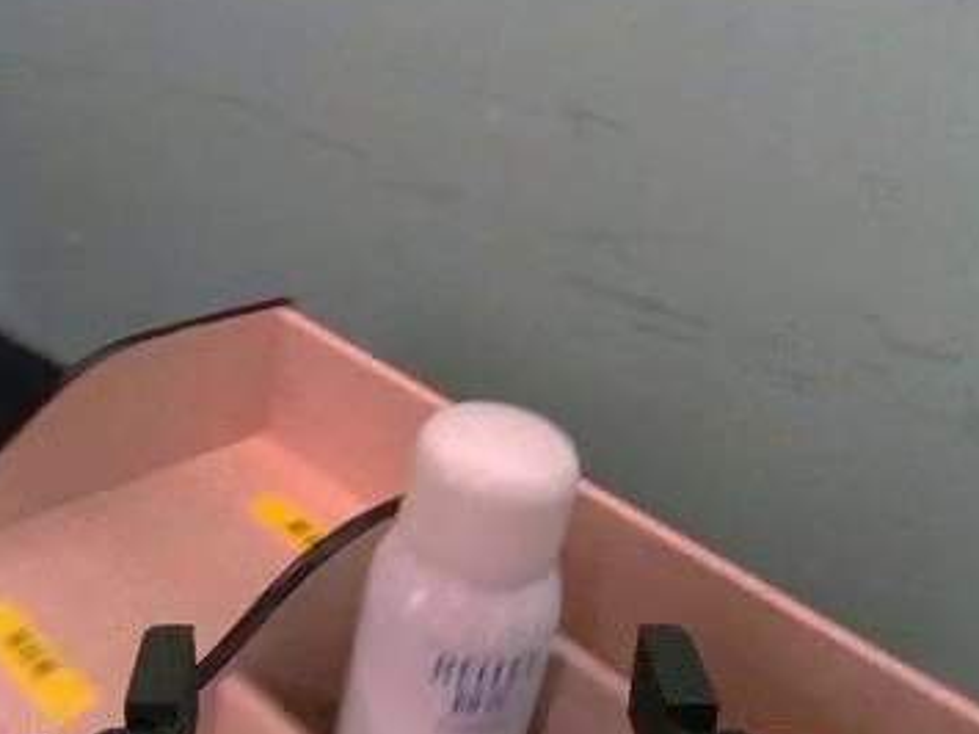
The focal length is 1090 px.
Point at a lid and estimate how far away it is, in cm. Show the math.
Location: (492, 473)
Edge pixels: (469, 577), (511, 405)
Span in the image = √((511 − 469)² + (577 − 405)²) = 177 px
Real span ≈ 3.8 cm
Depth = focal length × real span ÷ span in the image = 1090 × 3.8 ÷ 177 = 23.4 cm
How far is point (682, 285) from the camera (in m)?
0.386
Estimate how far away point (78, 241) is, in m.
0.583
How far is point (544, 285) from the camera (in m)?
0.420
